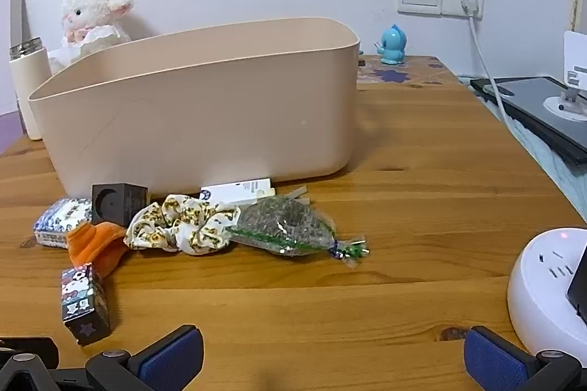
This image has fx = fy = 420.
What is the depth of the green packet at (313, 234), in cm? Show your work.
True size ≈ 8.9 cm
Opposite edges: (241, 213), (368, 250)
Apparent size = sqrt((368 - 241)^2 + (250 - 213)^2) = 132 px
Distance from the camera = focal length * true size / apparent size = 420 * 8.9 / 132 = 28.3 cm
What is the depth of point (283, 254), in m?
0.278
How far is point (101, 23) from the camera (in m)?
0.563
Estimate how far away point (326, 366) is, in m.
0.206
